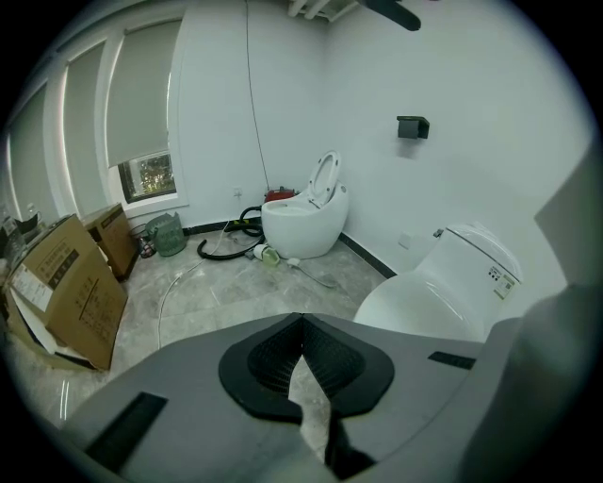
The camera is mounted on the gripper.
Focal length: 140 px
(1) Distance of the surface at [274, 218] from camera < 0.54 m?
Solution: no
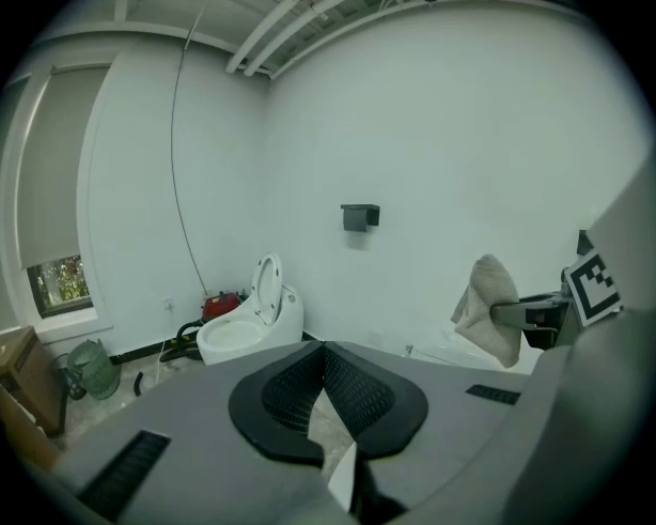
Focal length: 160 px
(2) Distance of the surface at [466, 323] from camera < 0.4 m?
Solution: yes
